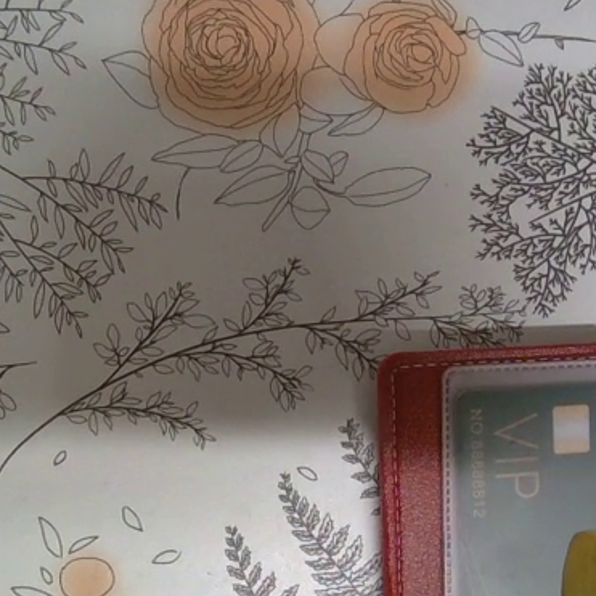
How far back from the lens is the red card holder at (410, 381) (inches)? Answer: 5.6 in.
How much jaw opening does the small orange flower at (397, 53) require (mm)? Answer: 27 mm.
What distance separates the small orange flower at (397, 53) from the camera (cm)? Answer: 14.6 cm.
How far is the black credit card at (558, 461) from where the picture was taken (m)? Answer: 0.143 m.
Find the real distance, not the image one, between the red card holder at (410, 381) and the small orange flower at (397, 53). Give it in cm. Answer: 7.6 cm.
